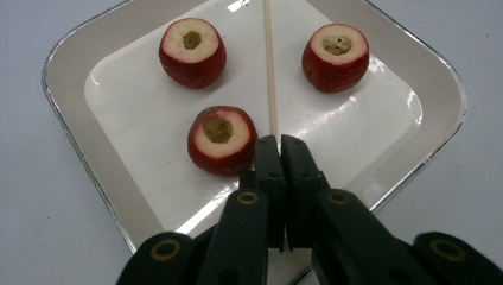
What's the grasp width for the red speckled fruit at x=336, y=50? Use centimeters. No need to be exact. ~3 centimeters
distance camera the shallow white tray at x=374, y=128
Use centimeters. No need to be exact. ~12 centimeters
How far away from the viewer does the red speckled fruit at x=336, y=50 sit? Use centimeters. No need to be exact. ~12 centimeters
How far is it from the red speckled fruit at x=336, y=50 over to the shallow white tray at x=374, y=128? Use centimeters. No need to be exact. ~4 centimeters
